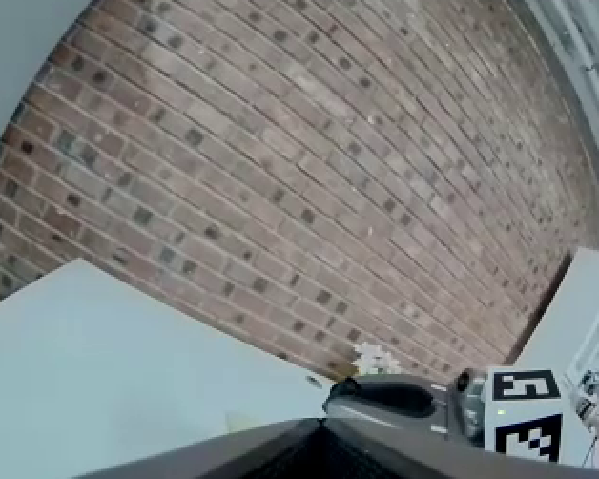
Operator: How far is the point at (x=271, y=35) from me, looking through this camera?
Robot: about 0.697 metres
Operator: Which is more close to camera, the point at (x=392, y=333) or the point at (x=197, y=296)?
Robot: the point at (x=197, y=296)
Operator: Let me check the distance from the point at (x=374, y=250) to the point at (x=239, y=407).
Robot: about 0.597 metres
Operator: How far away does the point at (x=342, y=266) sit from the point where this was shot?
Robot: about 0.860 metres
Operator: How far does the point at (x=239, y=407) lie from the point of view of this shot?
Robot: about 0.499 metres
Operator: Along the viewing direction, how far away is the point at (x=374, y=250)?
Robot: about 0.880 metres
